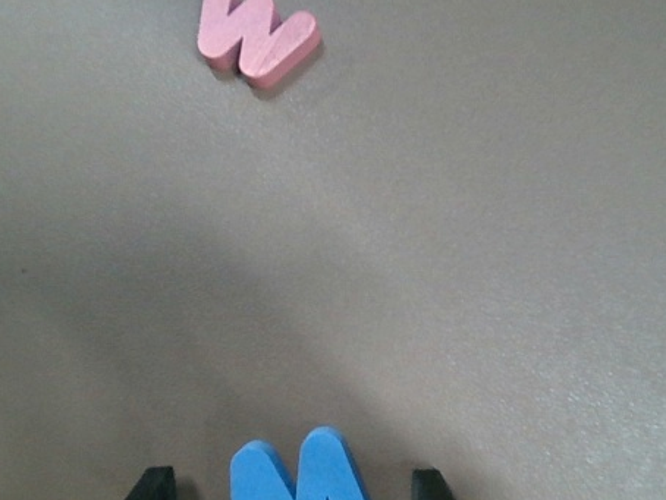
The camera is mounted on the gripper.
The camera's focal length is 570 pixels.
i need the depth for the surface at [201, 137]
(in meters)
About 0.172 m

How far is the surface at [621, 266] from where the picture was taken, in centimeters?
About 15.3 cm

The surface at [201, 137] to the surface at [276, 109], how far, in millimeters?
About 24 mm

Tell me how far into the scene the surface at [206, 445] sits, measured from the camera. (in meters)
About 0.156 m

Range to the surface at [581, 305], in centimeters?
About 15.2 cm

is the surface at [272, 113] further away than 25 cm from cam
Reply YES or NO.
NO

